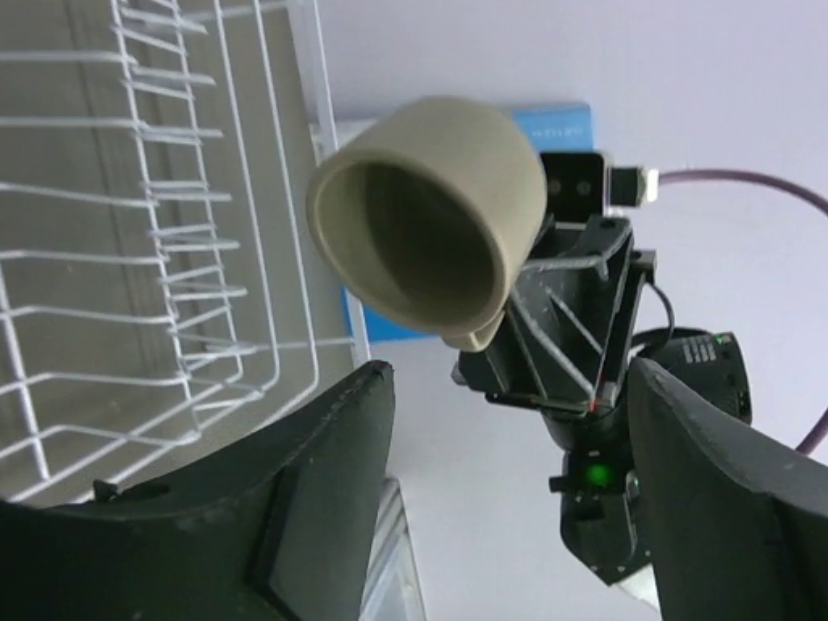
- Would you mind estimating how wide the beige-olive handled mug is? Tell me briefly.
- Around 6.3 cm across.
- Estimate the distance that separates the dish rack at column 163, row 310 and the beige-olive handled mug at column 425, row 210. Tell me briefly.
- Estimated: 29.4 cm.
